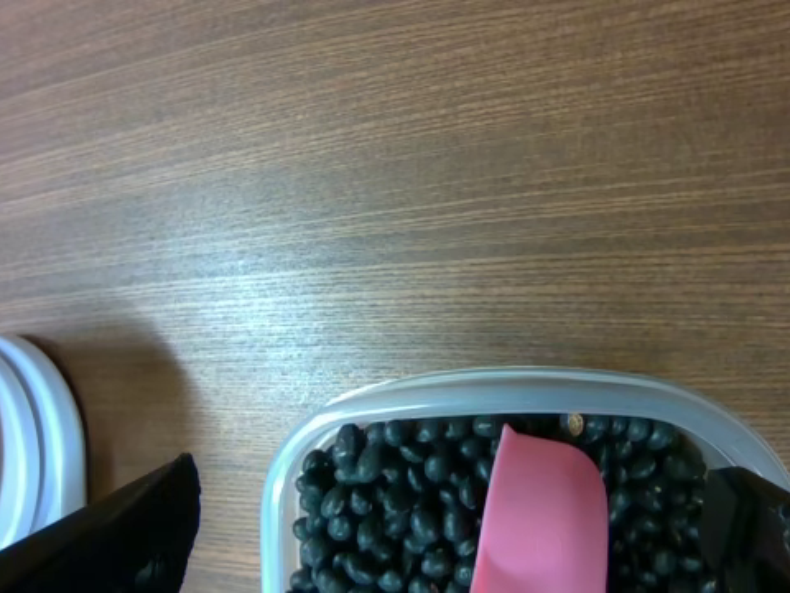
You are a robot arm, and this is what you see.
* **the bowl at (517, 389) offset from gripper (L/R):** 1.7 centimetres right
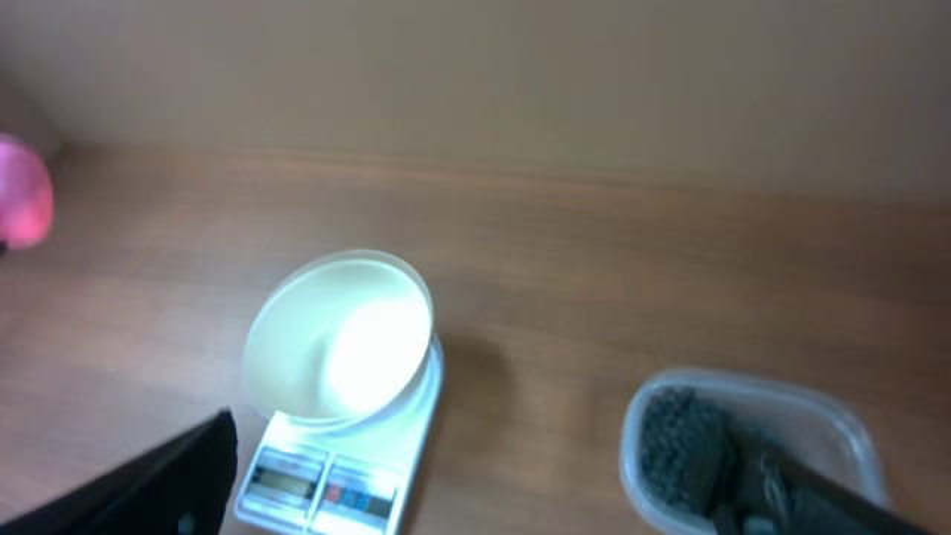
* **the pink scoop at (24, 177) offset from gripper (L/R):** 29.8 centimetres left
